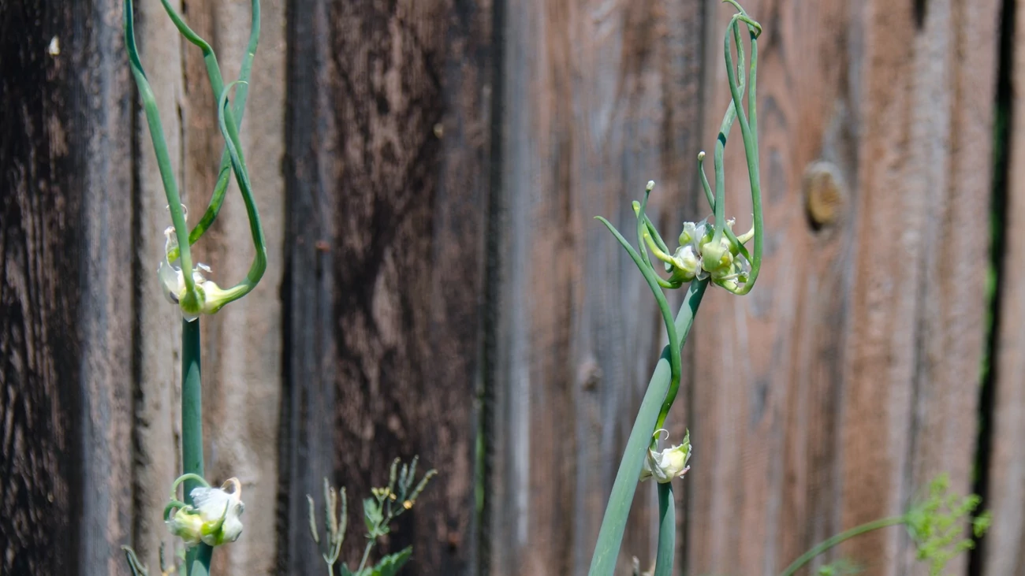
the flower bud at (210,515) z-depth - 551 millimetres.
